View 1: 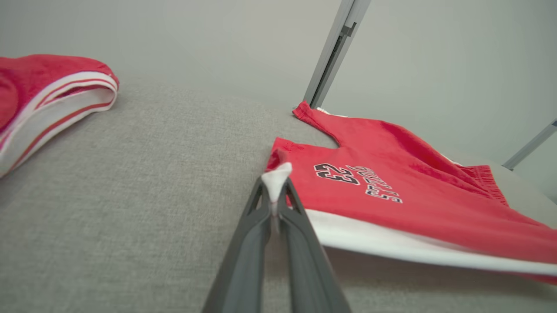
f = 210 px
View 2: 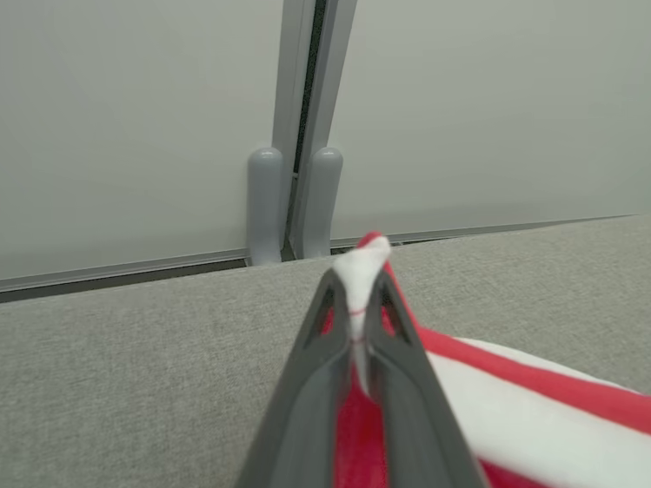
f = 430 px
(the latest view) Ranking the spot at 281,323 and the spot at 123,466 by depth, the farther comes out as the spot at 281,323.
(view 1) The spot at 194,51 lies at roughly fifty-six centimetres from the camera.
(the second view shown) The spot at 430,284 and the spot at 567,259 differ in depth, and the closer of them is the spot at 430,284.
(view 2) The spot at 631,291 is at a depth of twenty-four centimetres.
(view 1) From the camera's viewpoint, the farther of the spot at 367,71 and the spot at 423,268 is the spot at 367,71.
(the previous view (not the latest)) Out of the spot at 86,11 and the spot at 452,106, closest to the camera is the spot at 86,11.
